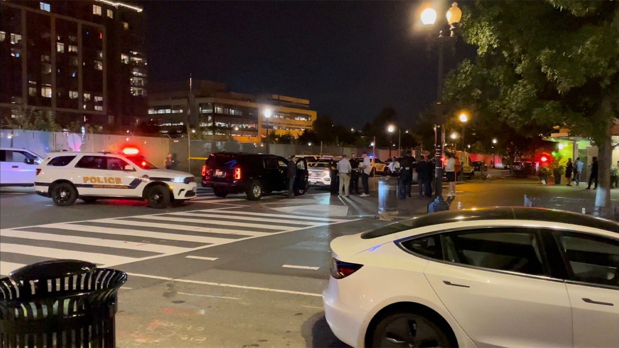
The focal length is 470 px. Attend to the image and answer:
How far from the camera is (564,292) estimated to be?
3.79m

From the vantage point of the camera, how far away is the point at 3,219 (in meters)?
13.5

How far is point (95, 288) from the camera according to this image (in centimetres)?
338

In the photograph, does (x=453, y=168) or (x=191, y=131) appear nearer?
(x=453, y=168)

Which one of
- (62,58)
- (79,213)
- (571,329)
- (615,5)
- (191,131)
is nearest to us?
(571,329)

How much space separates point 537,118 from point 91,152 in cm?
1372

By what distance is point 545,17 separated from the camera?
1029 centimetres

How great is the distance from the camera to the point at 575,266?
4027 mm

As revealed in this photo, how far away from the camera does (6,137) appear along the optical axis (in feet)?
78.9

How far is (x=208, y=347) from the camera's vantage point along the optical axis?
194 inches

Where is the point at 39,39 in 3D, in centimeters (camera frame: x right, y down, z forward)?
(-4036, -2004, 7081)

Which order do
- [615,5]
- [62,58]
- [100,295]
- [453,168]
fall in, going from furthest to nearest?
[62,58], [453,168], [615,5], [100,295]

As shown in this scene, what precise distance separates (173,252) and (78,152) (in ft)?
29.2

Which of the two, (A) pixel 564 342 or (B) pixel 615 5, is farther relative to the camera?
(B) pixel 615 5

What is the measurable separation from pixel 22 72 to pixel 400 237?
255ft

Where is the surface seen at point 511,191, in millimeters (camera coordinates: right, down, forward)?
(9576, 807, 22469)

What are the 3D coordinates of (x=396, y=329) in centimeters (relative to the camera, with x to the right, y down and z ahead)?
(75, 134, 408)

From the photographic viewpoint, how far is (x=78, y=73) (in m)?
75.2

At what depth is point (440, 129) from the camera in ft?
44.3

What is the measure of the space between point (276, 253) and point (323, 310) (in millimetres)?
3563

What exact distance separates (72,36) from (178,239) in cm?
7599

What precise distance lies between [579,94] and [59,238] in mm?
12320

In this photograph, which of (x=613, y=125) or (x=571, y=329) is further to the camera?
(x=613, y=125)
